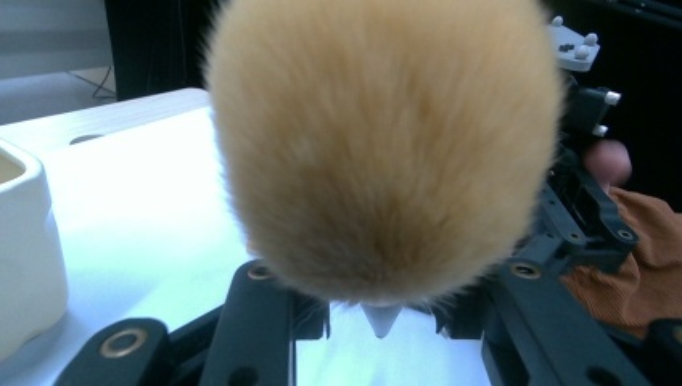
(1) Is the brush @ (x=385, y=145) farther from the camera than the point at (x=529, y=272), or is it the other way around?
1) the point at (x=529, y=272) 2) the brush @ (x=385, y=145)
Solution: 1
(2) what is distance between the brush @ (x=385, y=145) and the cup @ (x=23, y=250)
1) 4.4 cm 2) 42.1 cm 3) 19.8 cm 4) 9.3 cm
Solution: 3
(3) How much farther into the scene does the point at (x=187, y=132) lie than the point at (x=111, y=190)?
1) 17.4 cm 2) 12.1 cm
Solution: 2
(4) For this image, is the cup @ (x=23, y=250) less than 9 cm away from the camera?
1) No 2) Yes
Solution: 1
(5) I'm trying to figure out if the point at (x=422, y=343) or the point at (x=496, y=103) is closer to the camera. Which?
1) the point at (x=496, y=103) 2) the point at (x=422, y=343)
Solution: 1
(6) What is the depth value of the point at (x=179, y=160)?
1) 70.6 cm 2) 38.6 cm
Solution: 2
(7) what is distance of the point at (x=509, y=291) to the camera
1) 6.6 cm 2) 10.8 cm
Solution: 1
